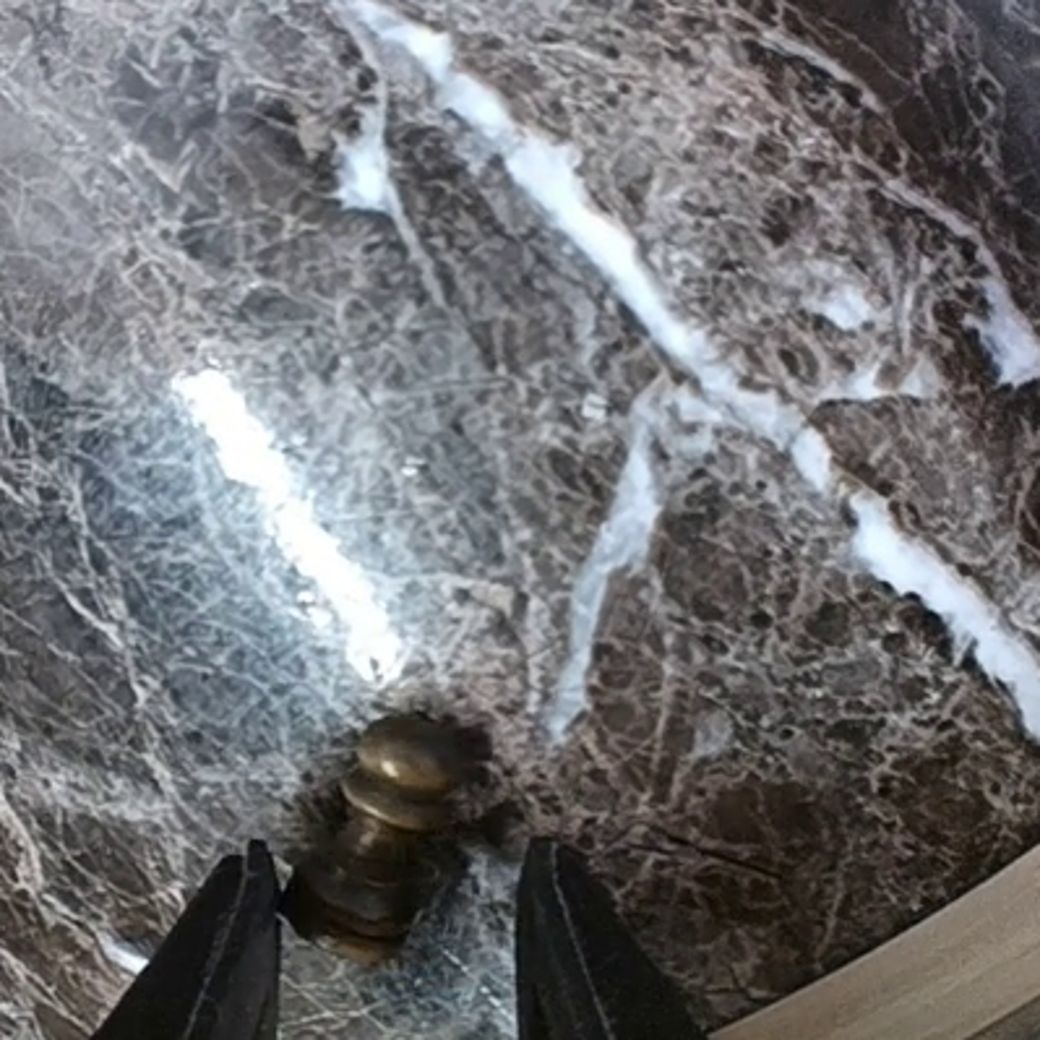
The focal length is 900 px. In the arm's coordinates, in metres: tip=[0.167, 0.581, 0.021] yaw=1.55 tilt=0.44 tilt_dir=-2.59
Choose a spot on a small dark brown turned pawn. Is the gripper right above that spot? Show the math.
Small dark brown turned pawn: pixel (358, 892)
Going straight down, the gripper lands at: (401, 888)
Offset right in the picture ≈ -0.005 m
Offset up in the picture ≈ -0.001 m
Picture right, in the arm's axes = (cos(yaw), sin(yaw)) = (cos(1.55), sin(1.55)) = (0.021, 1.000)
Picture up, in the arm's axes = (-sin(yaw), cos(yaw)) = (-1.000, 0.021)
Move = offset right · picture right + offset up · picture up = -0.005 · (0.021, 1.000) + (-0.001) · (-1.000, 0.021) = (0.001, -0.005) m
New position = tip + move = (0.167, 0.581) + (0.001, -0.005) = (0.168, 0.576) m
Length of the move = √(0.001² + (-0.005)²) = 0.005 m
Lined up (within 0.02 m)? 0.005 < 0.02, so yes
